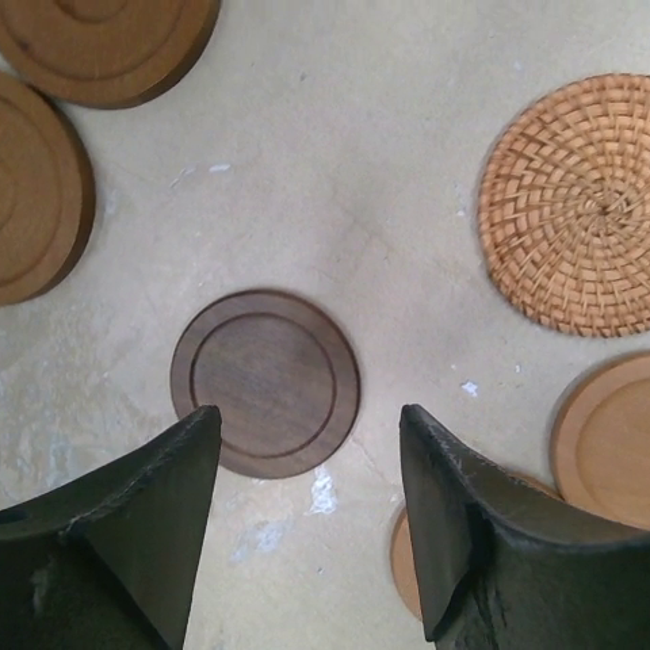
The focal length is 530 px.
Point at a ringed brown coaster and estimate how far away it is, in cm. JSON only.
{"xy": [612, 192], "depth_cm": 21.7}
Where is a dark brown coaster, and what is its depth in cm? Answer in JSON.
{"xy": [92, 53], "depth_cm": 22.6}
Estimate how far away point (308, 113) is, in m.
0.23
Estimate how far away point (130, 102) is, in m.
0.23
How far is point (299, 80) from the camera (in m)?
0.23
